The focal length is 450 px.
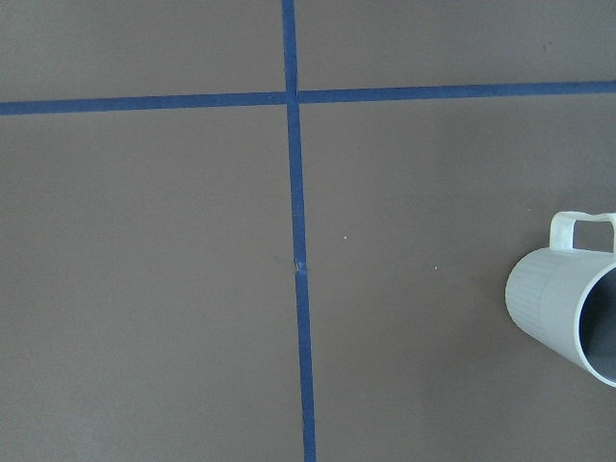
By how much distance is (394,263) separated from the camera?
363mm

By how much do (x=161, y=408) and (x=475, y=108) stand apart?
350mm

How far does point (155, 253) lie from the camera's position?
0.354 meters

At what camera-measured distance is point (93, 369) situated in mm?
357

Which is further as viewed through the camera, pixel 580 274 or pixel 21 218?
pixel 21 218

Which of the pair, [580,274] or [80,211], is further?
[80,211]

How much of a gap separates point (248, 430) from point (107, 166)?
0.239 m

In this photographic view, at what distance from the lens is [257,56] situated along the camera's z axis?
13.71 inches

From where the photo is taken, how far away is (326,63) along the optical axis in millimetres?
351

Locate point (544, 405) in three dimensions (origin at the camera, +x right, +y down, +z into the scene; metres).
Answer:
(0.198, 0.145, 0.376)

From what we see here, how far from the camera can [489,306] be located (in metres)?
0.369

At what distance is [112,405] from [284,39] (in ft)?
1.053

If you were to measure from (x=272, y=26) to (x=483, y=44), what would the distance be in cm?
16.7

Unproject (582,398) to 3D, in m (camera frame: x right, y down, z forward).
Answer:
(0.232, 0.140, 0.377)

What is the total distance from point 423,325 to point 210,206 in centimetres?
19.8

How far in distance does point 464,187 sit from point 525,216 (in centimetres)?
5.6

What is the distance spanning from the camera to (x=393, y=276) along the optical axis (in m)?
0.363

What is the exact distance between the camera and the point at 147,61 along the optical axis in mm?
345

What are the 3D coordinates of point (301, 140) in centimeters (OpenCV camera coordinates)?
(-0.5, -7.4, 35.4)

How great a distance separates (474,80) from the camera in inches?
14.05
